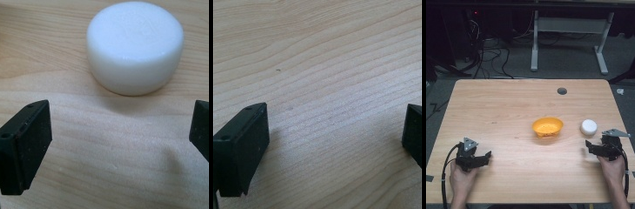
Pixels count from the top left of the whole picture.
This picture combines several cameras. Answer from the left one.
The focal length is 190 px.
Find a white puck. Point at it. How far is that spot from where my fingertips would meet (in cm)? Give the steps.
Where the fingertips would meet: pixel (120, 115), depth: about 11.2 cm
White puck: pixel (134, 46), depth: about 11.3 cm
Forward = object depth - fingertip depth = 11.3 - 11.2 = 0.1 cm
Right of the fingertips: about 0.9 cm
Down from the fingertips: about -4.1 cm
Distance = sqrt(forward^2 + right^2 + down^2) = sqrt(0.1^2 + 0.9^2 + (-4.1)^2) = 4.2 cm
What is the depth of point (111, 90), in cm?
13.6
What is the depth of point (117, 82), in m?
0.122
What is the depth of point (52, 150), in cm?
12.0
